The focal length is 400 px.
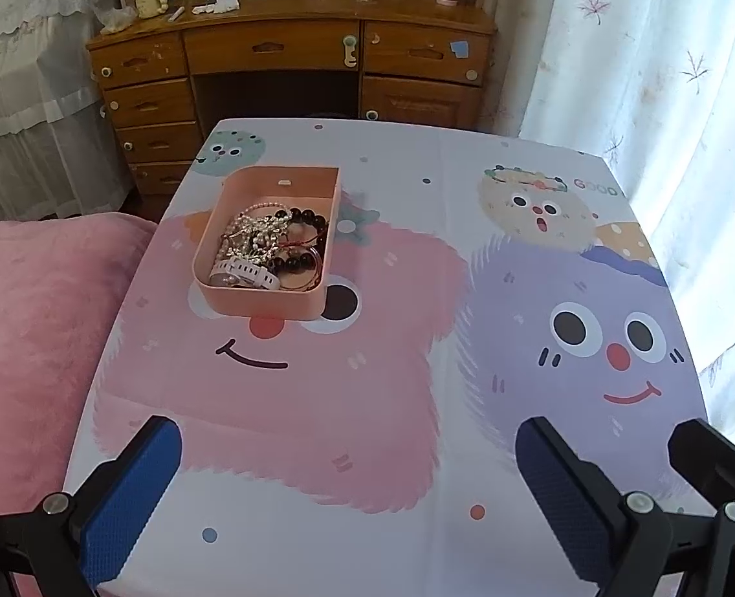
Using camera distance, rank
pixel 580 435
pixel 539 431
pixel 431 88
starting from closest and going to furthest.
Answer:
pixel 539 431, pixel 580 435, pixel 431 88

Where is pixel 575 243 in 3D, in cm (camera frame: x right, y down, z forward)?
(27.0, -7.1, 46.2)

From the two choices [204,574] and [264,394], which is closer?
[204,574]

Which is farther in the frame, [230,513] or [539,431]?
[230,513]

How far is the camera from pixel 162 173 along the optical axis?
1.25 meters

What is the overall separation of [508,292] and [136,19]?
1.31 m

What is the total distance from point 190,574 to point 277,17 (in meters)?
1.11

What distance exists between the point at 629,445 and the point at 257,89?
4.084 feet

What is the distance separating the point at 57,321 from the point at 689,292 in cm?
94.3

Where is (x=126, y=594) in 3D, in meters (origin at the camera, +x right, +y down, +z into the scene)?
(-0.197, 0.249, 0.215)

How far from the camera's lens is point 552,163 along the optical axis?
0.56 m

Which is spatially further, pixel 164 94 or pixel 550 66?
pixel 164 94

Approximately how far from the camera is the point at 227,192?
423 mm

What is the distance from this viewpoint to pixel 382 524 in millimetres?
276

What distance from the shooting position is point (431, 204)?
48.4 centimetres

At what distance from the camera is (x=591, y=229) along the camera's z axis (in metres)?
0.48

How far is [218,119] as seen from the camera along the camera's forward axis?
3.808ft

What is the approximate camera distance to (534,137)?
0.72 metres

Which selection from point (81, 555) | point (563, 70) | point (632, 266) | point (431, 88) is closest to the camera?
point (81, 555)

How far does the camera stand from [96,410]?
0.31 metres

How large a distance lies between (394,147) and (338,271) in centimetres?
24.8

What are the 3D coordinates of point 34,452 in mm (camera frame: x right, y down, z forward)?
(-474, 223, 387)

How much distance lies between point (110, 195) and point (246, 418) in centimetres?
137.8
